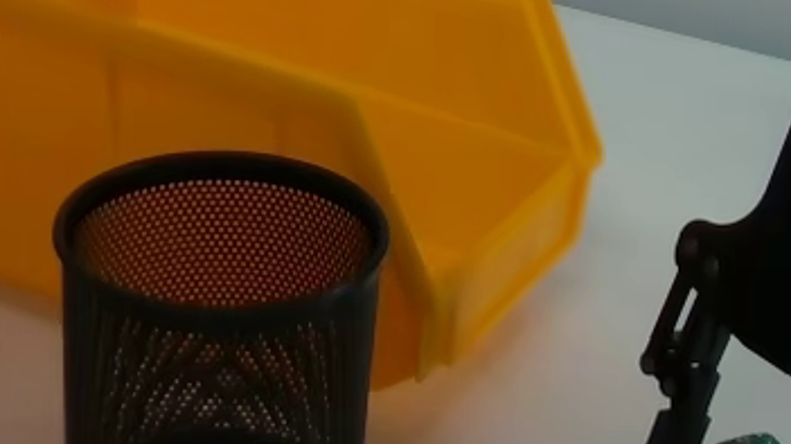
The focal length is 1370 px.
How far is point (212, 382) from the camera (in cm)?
32.9
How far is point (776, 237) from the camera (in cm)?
36.5
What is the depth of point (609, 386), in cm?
49.2
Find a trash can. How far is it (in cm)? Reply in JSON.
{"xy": [217, 271], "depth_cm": 39.7}
